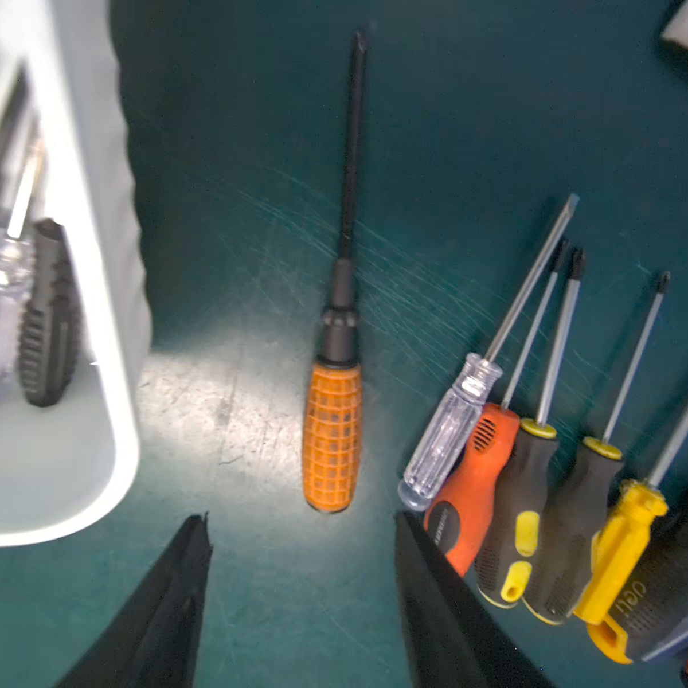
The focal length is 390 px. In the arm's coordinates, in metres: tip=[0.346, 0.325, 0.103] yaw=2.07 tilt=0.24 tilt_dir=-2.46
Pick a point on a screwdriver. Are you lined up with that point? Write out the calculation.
Screwdriver: at (573, 519)
Spot straight below the gripper: (310, 424)
Offset right in the image ≈ 0.117 m
Offset up in the image ≈ -0.041 m
Image right, in the arm's axes = (cos(yaw), sin(yaw)) = (cos(2.07), sin(2.07)) = (-0.479, 0.878)
Image up, in the arm's axes = (-sin(yaw), cos(yaw)) = (-0.878, -0.479)
Move = offset right · image right + offset up · image up = 0.117 · (-0.479, 0.878) + (-0.041) · (-0.878, -0.479) = (-0.020, 0.122) m
Goal = tip + move = (0.346, 0.325) + (-0.020, 0.122) = (0.326, 0.447) m
Distance to move = √((-0.020)² + 0.122²) = 0.124 m
Lined up (within 0.02 m)? 0.124 ≥ 0.02, so no
